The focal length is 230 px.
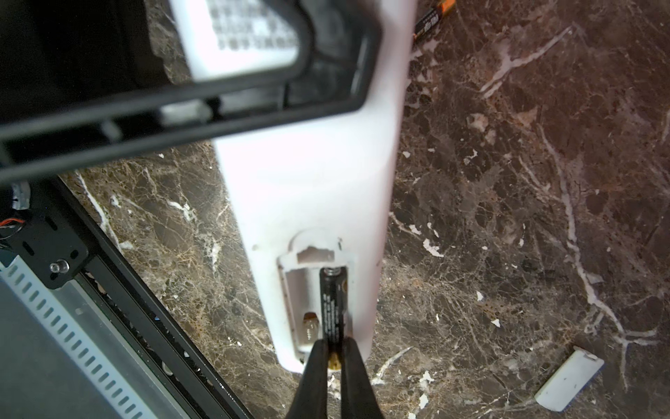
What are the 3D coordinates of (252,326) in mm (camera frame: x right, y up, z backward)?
(-80, -102, -236)

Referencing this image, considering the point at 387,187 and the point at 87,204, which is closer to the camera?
the point at 387,187

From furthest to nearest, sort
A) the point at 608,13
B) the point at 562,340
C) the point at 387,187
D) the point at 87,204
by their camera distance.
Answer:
the point at 87,204 > the point at 562,340 > the point at 608,13 > the point at 387,187

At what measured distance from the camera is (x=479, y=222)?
0.199 metres

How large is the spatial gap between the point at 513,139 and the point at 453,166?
0.049 metres

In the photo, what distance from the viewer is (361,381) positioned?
68 mm

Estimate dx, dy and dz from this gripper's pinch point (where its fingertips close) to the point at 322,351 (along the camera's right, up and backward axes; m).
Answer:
(-0.002, 0.007, 0.013)

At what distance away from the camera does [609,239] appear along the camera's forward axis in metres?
0.190

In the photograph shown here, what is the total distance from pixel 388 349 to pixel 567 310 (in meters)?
0.158

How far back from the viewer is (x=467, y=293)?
8.22 inches

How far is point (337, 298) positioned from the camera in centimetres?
8.2

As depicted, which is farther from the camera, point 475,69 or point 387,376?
point 387,376

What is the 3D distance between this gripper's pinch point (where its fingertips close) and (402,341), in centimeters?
15.6

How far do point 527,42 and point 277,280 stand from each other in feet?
0.783

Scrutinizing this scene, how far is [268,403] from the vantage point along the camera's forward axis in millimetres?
248

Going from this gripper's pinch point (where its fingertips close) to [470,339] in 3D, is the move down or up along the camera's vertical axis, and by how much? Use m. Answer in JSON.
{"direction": "down", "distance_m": 0.054}

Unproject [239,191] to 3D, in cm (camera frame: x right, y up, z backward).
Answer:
(-2.4, 0.6, -6.0)

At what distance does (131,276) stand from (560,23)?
0.425m

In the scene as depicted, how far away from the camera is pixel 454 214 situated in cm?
20.0

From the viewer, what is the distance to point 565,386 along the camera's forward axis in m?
0.206

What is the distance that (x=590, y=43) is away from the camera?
0.172 metres

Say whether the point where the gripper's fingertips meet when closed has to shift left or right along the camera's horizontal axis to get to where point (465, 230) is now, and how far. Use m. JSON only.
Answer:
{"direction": "right", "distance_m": 0.115}

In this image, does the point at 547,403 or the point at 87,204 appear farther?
the point at 87,204

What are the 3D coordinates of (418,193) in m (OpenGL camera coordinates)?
(0.074, 0.019, -0.200)

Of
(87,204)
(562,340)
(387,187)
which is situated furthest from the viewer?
(87,204)

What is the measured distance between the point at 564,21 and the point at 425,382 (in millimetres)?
298

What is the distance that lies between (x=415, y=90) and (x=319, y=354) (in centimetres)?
19.0
